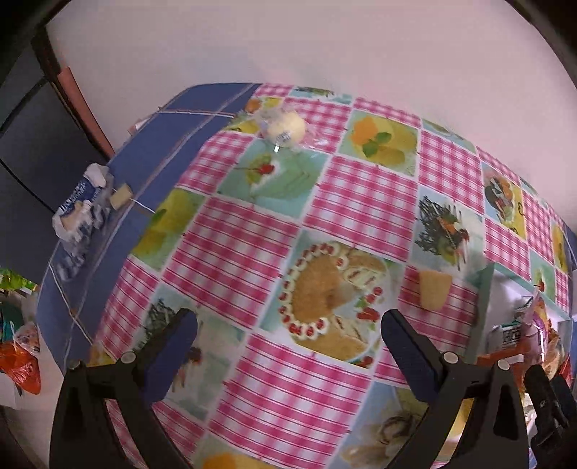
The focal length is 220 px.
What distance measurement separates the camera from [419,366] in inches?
2.62

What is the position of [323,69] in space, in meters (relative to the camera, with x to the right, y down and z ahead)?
(0.068, -0.336, 0.313)

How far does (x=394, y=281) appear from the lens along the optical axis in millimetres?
209

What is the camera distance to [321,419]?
160mm

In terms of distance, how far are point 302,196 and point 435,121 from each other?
311 millimetres

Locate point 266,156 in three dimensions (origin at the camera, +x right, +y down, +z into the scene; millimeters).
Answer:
(-29, -127, 291)

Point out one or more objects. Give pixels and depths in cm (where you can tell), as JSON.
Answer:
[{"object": "wrapped pale round snack", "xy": [287, 128], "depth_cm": 26.4}, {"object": "loose yellow wedge", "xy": [435, 290], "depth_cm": 18.4}, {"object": "crumpled blue-white wrapper", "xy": [81, 202]}, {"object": "desk", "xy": [202, 119], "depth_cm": 35.5}]

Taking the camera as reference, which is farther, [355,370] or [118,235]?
[118,235]

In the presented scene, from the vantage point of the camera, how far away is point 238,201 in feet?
0.858

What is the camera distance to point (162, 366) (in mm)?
66

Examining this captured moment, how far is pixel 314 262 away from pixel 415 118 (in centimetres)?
32.6

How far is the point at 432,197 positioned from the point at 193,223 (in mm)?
314

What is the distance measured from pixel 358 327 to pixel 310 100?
368mm

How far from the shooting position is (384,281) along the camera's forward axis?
210 mm

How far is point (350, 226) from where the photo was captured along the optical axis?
0.784 ft

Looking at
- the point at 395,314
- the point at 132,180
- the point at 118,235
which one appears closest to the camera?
the point at 395,314

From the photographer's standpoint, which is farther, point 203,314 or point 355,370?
point 203,314

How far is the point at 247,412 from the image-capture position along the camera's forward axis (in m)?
0.167
